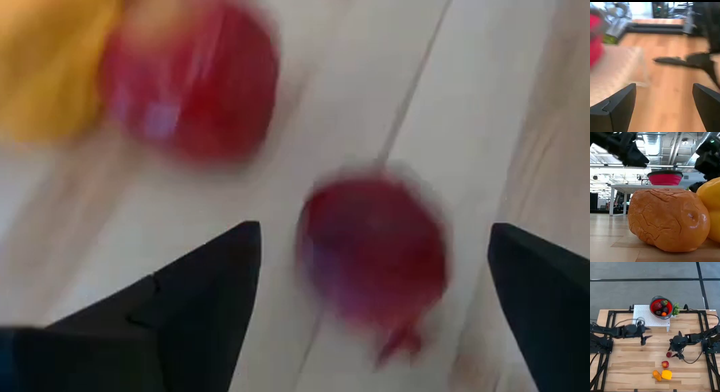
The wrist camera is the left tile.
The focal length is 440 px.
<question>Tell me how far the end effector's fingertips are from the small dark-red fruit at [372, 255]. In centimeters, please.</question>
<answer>0.7</answer>
